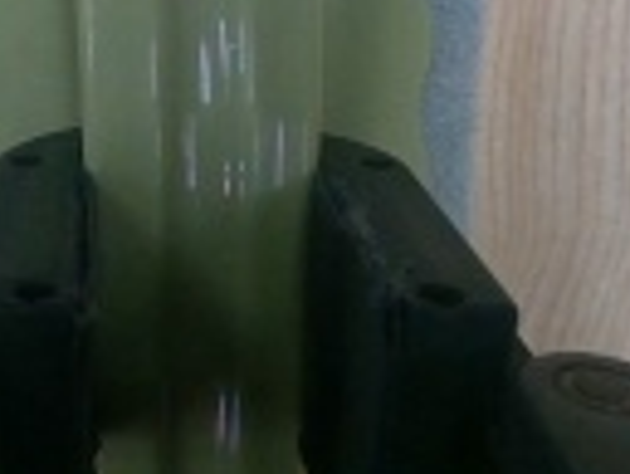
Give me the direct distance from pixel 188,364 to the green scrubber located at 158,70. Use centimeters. 2.6
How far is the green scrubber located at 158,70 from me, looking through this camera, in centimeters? 9.4
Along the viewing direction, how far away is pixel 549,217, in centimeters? 17.2
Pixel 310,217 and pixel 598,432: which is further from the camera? pixel 310,217
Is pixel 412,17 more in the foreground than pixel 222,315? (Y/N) N
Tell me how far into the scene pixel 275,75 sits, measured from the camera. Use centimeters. 9.7
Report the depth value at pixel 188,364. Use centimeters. 9.5
